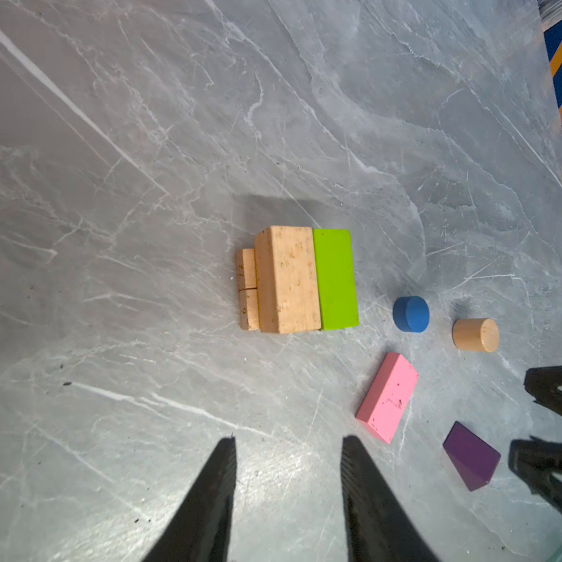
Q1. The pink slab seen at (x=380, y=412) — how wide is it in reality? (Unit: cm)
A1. 3.4

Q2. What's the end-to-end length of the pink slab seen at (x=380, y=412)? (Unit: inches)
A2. 2.4

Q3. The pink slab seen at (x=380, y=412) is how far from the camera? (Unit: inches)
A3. 9.6

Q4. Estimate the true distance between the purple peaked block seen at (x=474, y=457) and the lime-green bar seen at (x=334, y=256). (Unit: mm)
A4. 229

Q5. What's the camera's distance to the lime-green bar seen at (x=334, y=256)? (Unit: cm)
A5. 20.5

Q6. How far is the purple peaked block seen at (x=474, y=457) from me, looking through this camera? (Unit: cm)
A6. 28.4

